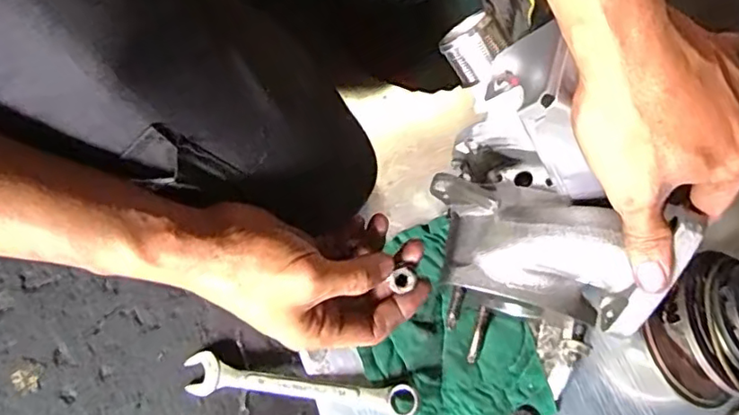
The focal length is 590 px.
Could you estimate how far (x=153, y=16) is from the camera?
1.116 feet

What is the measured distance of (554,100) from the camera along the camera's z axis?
29.7 centimetres

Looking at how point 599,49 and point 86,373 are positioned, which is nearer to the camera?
point 599,49

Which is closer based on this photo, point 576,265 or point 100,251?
point 100,251

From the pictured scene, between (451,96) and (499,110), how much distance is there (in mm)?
150

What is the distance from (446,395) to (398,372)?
4.2 cm

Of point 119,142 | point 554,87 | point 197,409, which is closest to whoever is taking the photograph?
point 554,87

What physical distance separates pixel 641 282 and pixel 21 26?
0.349 metres

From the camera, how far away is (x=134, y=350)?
508 mm

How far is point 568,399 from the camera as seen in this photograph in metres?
0.469

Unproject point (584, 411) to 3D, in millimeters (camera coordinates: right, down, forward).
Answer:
(168, 160, 466)

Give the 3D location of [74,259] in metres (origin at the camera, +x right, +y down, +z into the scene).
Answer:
(-0.160, 0.028, 0.318)

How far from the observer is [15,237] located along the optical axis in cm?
30.8

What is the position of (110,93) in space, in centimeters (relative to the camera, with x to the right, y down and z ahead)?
(-13.6, -6.0, 31.0)

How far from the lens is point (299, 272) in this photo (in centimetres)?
33.1

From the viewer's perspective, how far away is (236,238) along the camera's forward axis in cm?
33.3

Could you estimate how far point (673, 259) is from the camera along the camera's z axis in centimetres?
32.3

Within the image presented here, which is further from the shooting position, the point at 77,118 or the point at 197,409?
the point at 197,409

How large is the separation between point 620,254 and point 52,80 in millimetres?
324

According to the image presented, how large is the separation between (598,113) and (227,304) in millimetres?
227

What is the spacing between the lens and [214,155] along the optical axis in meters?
0.354

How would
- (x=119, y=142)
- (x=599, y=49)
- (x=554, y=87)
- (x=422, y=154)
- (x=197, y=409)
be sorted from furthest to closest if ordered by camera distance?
(x=422, y=154)
(x=197, y=409)
(x=119, y=142)
(x=554, y=87)
(x=599, y=49)

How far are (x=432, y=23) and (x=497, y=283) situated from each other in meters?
0.284
